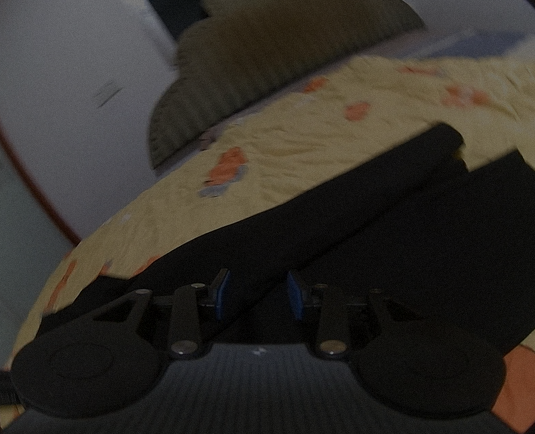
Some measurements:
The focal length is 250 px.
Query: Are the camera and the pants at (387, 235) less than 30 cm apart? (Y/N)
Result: Y
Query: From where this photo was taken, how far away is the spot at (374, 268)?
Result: 15.6 cm
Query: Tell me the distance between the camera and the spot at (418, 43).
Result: 85.7 cm
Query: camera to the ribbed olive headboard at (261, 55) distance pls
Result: 112.7 cm
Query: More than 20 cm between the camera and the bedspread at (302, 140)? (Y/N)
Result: Y
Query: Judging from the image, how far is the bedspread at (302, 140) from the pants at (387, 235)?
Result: 25.2 cm
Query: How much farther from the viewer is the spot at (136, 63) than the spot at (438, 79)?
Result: 68.0 cm
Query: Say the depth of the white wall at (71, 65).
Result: 91.4 cm
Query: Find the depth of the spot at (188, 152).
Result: 128.5 cm
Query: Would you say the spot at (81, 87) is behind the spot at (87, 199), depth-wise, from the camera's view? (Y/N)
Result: N
